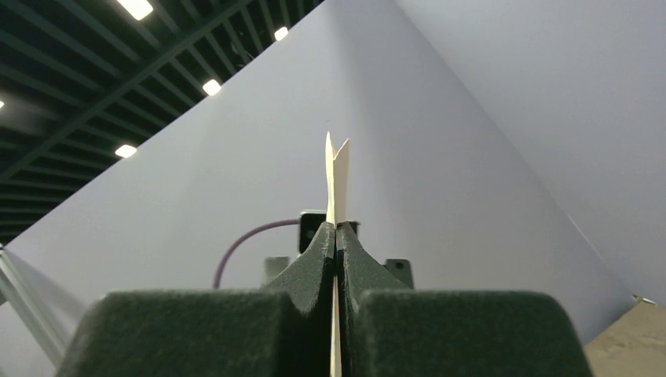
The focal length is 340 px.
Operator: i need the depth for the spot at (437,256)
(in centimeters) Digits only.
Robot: 74.3
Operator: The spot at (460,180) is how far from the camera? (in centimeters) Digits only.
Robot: 75.0
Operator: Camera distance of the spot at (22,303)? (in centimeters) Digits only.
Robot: 71.7
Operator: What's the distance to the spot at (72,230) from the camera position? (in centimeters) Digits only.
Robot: 75.5
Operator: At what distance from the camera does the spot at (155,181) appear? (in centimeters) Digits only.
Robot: 76.1
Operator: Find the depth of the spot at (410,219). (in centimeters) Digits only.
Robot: 74.8
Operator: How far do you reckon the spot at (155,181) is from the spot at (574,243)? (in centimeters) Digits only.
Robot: 93.8
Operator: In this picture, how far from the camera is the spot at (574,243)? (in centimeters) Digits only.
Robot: 73.7
